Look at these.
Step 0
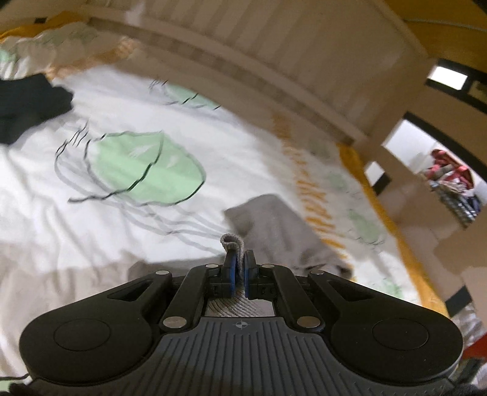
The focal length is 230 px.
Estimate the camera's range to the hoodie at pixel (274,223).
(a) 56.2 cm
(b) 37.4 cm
b
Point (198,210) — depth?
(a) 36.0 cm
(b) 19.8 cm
a
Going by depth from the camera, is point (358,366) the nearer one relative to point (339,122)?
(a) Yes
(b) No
a
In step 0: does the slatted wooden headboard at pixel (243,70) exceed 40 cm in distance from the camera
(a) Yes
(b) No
a
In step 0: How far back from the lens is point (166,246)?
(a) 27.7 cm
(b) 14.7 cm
a
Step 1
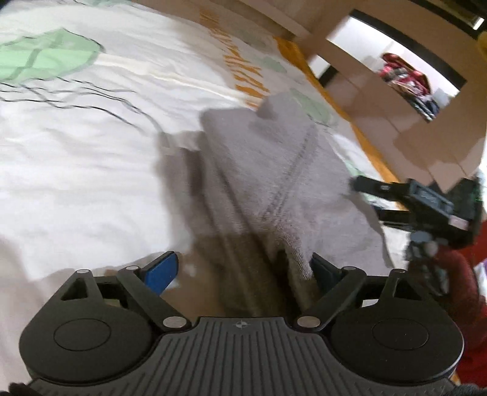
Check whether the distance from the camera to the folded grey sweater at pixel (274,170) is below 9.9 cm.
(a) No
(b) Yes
a
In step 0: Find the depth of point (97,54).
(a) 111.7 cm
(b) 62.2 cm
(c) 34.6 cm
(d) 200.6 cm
b
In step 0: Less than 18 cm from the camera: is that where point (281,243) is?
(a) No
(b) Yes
a
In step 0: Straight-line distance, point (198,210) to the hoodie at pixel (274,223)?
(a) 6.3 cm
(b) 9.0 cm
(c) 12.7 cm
c
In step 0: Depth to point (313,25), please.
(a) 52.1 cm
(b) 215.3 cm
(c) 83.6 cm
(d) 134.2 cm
c
